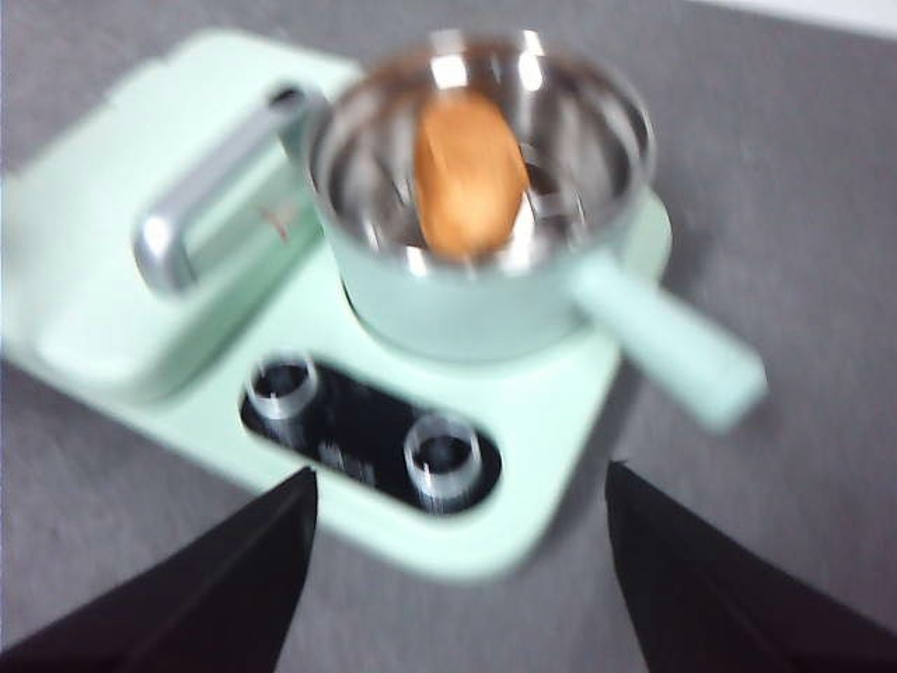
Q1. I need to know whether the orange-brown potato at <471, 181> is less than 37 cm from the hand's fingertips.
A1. Yes

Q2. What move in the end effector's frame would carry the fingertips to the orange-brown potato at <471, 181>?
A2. 0.5 cm to the right, 3.4 cm up and 18.2 cm forward

